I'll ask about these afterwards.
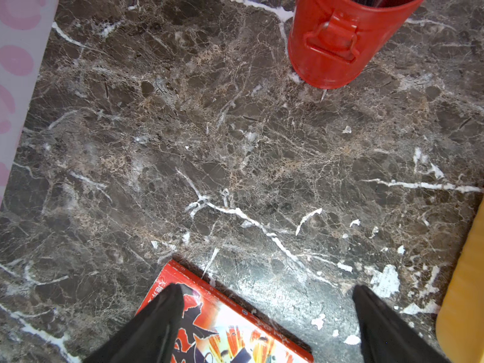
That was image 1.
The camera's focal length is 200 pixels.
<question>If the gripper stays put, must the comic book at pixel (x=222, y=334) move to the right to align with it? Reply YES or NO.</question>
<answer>YES</answer>
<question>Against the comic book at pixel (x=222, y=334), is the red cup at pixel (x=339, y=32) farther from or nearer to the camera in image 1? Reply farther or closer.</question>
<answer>closer</answer>
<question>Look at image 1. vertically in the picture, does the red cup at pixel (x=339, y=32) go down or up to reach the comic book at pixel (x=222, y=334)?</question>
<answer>down</answer>
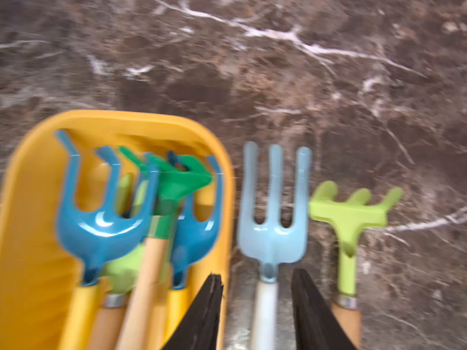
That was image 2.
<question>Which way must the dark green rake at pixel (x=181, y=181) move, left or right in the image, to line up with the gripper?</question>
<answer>right</answer>
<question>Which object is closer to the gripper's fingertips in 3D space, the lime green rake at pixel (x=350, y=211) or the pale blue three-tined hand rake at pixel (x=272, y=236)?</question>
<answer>the pale blue three-tined hand rake</answer>
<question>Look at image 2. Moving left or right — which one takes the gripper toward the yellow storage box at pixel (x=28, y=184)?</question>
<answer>left</answer>
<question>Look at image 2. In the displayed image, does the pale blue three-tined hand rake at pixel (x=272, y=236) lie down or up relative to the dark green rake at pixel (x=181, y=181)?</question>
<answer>down</answer>
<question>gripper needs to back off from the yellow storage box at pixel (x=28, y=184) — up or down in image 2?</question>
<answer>down</answer>
